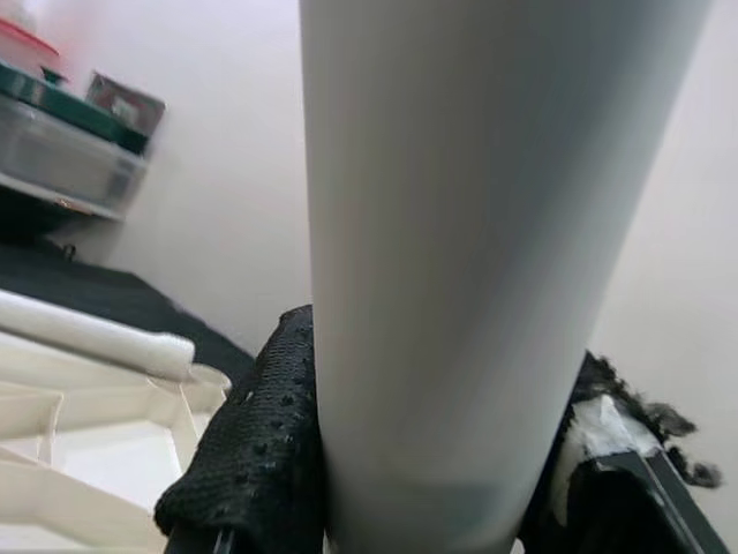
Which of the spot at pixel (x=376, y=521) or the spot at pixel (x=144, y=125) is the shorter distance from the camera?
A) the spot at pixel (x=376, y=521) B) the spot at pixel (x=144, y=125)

A)

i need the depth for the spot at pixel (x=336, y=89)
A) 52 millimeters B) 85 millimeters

A)

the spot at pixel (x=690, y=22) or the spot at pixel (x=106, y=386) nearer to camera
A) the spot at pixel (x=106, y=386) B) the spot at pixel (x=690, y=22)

B)

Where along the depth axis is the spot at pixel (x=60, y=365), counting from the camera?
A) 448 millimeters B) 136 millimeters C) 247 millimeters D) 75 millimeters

A)

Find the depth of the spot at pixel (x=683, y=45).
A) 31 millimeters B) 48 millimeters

B)

